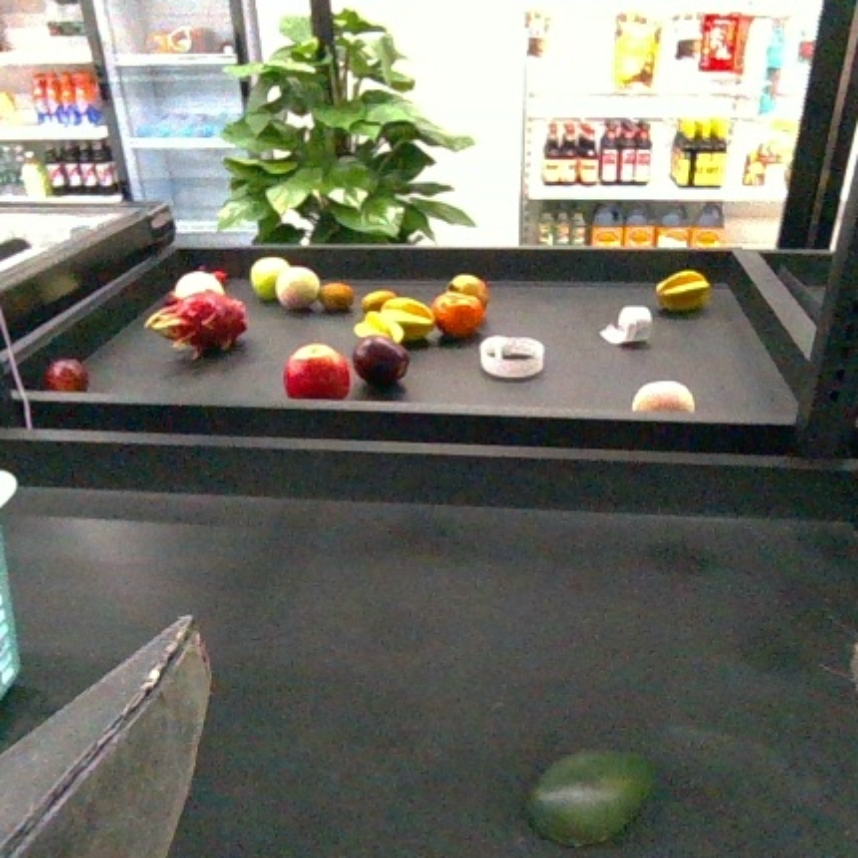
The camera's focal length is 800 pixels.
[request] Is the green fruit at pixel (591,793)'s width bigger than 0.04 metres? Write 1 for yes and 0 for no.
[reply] 1
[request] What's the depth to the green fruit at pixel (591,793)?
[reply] 0.534 metres.
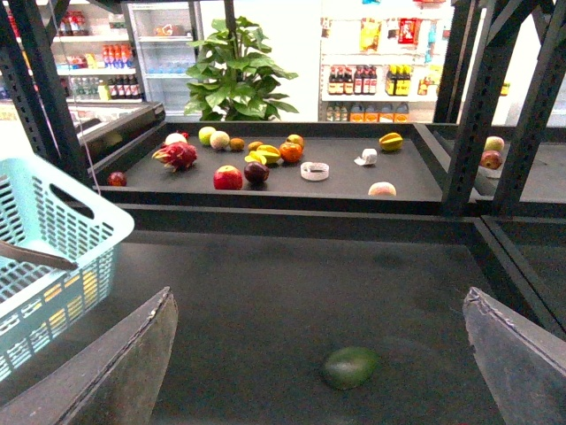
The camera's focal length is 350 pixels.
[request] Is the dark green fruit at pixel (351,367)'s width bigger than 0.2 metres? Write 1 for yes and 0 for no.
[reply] 0
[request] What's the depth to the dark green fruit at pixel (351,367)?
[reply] 0.529 metres.
